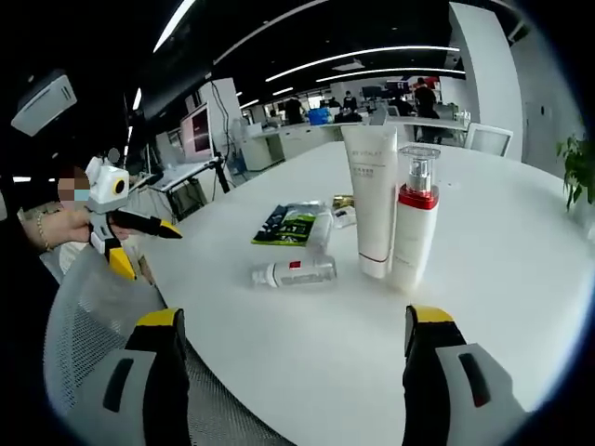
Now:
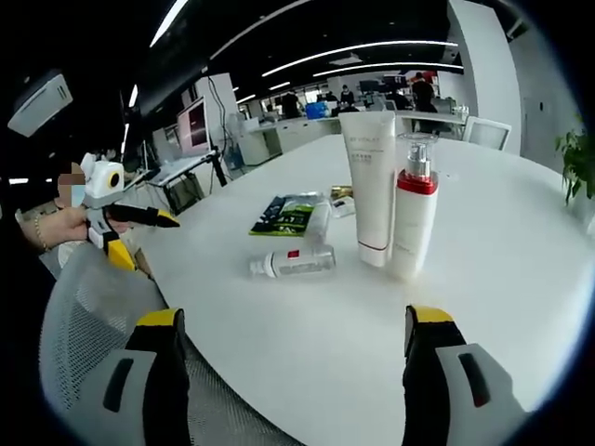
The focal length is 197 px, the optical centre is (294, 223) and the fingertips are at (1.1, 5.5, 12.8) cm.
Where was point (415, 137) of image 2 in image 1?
[416, 152]
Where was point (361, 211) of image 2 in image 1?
[362, 224]
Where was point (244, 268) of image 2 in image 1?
[247, 277]
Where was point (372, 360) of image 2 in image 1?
[372, 367]
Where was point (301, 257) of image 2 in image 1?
[302, 268]
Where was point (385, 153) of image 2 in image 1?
[387, 168]
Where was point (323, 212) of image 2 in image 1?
[324, 222]
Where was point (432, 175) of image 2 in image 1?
[433, 189]
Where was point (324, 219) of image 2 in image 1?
[326, 230]
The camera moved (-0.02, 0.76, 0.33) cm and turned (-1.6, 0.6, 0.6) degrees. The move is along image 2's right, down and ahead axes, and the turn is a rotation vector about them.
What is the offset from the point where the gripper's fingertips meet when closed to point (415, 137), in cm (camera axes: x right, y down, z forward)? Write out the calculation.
Same point in image 1: (416, 152)
Lens distortion: too large to triangulate
Depth by eye ~ 13.6 cm
Right of the camera ~ 10.5 cm
Down from the camera ~ -7.5 cm
Offset = (right, down, depth) - fingertips = (10.5, -7.5, 13.6) - (1.1, 5.5, 12.8) = (9.4, -13.0, 0.8) cm
Would closing now pinch that exact spot? no
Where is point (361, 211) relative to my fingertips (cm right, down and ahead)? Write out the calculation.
Same point in image 1: (362, 224)
Lens distortion: small
With the camera's turn undone = (362, 224) rotated by (1.6, -0.6, -0.6) degrees = (360, 218)
Disparity in y = 218 - 211 = 7 px, too small to triangulate
Depth by eye ~ 21.4 cm
Right of the camera ~ 7.5 cm
Down from the camera ~ -1.4 cm
Offset = (right, down, depth) - fingertips = (7.5, -1.4, 21.4) - (1.1, 5.5, 12.8) = (6.4, -6.9, 8.6) cm
Would closing now pinch that exact spot? no
